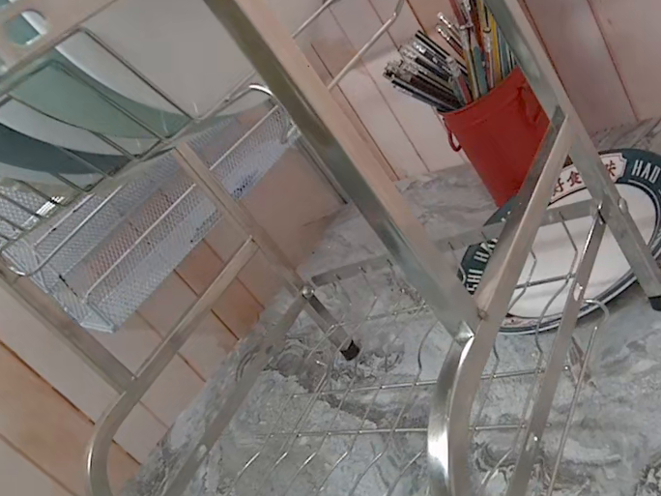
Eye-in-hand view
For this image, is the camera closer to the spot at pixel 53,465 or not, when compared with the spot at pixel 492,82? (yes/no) no
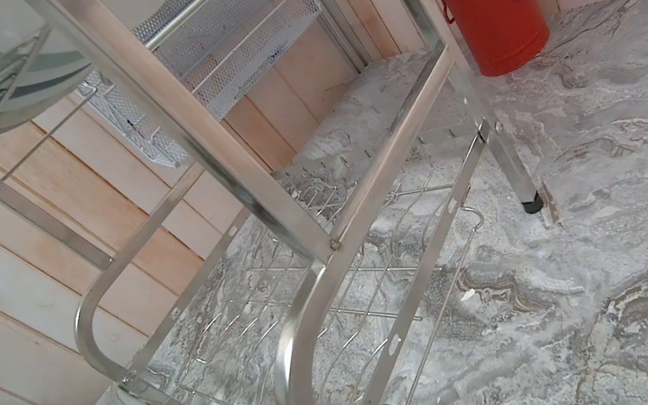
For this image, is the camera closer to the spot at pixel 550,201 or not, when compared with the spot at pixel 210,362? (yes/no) yes
